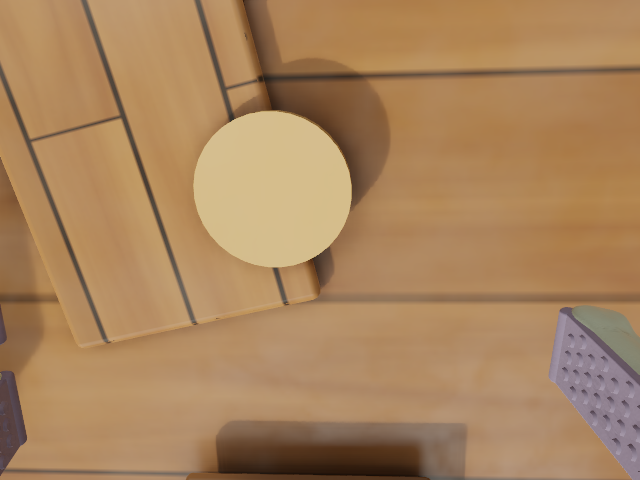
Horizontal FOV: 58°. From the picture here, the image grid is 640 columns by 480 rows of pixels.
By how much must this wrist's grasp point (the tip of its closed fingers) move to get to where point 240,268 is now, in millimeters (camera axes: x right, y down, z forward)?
(-25, -12, 105)

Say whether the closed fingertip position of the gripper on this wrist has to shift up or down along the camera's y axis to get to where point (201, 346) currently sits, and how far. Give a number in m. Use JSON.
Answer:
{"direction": "down", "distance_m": 0.023}

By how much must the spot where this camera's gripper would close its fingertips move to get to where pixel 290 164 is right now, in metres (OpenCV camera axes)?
(-0.004, -0.052, 0.086)

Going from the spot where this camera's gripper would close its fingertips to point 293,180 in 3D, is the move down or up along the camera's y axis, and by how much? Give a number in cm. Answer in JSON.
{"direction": "up", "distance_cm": 4.6}

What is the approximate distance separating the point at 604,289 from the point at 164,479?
216 millimetres

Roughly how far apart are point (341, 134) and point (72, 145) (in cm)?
10.4

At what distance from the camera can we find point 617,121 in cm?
21.8

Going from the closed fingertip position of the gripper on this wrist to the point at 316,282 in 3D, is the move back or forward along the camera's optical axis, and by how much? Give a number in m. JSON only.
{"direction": "forward", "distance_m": 0.107}

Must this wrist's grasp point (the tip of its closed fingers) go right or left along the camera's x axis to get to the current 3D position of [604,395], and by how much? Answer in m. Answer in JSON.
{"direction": "right", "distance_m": 0.062}

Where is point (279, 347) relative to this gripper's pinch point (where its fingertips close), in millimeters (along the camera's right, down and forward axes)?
(-11, 23, 124)

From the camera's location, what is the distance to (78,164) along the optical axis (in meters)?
0.23

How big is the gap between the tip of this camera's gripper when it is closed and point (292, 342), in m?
0.12

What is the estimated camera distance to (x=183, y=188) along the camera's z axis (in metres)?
0.23

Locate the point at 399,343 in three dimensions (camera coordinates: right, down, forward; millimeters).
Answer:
(34, 44, 250)

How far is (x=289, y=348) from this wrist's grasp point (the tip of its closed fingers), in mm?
126

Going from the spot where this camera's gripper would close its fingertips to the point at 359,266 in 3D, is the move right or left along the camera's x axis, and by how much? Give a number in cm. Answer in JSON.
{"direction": "right", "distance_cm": 2.3}

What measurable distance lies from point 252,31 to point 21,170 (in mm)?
106

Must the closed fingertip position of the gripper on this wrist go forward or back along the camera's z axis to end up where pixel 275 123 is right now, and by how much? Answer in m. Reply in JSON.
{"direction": "forward", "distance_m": 0.082}

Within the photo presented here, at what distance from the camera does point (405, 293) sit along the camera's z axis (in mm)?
243

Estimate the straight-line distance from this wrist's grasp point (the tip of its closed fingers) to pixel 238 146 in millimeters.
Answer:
106
